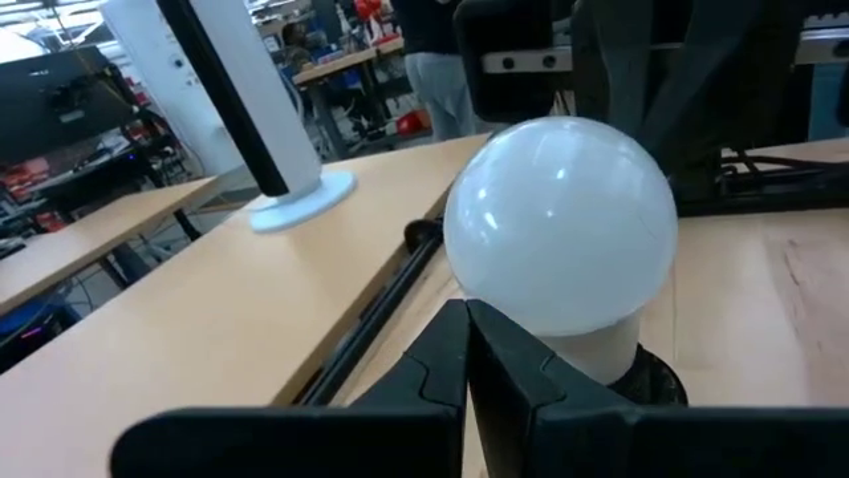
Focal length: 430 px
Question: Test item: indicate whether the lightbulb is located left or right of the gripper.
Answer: Right.

